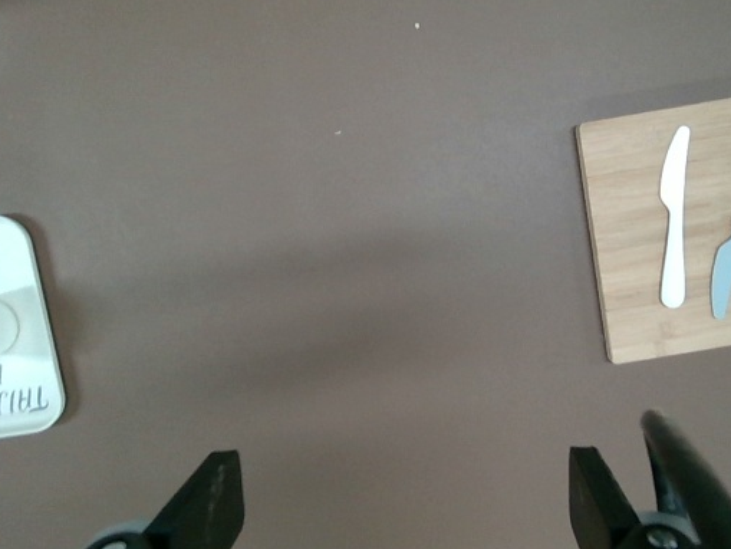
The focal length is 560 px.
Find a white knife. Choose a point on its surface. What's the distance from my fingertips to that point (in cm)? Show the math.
Where the fingertips would meet: pixel (405, 456), depth ≈ 16.4 cm
White knife: pixel (675, 161), depth ≈ 53.0 cm
Forward = object depth − fingertip depth = 53.0 − 16.4 = 36.6 cm
Right of the fingertips ≈ 23.5 cm
Down from the fingertips ≈ -14.8 cm
Straight-line distance = √(forward² + right² + down²) = √(36.6² + 23.5² + (-14.8)²) = 45.9 cm
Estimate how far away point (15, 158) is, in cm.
54.1
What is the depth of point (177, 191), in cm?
54.5
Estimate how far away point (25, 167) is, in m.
0.542
